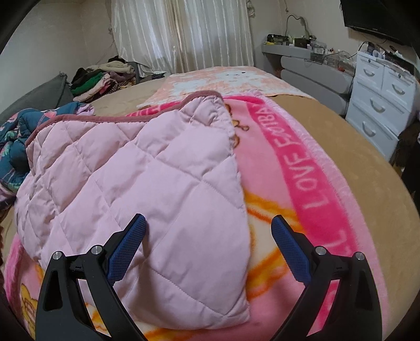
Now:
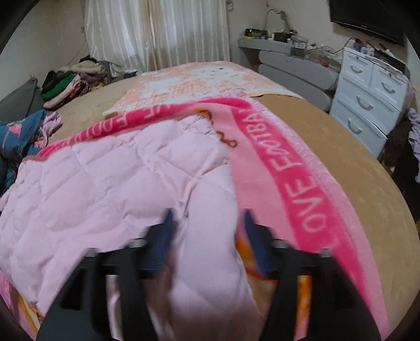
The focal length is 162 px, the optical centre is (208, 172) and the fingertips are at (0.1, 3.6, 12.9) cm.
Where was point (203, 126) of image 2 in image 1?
[222, 115]
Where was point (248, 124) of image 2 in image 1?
[260, 115]
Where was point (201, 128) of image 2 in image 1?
[220, 117]
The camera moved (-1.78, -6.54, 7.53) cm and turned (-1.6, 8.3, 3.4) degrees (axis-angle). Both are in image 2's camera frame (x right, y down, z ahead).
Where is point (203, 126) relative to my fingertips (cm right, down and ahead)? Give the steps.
Match in image 1: (222, 115)
Lens distortion: too large to triangulate
Estimated depth ≈ 20.8 cm
Right of the camera ≈ -0.7 cm
Down from the camera ≈ -6.1 cm
Offset = (right, down, depth) - fingertips = (-0.7, -6.1, 20.8) - (0.1, 3.6, 12.9) = (-0.8, -9.7, 7.9) cm
If I closed now, would that point be between the fingertips? no
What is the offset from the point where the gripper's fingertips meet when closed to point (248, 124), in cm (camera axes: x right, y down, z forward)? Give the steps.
Match in image 1: (260, 115)
Lens distortion: too large to triangulate
Estimated depth ≈ 34.0 cm
Right of the camera ≈ 8.9 cm
Down from the camera ≈ -10.6 cm
Offset = (right, down, depth) - fingertips = (8.9, -10.6, 34.0) - (0.1, 3.6, 12.9) = (8.8, -14.2, 21.1) cm
If I closed now, would that point be between the fingertips? no
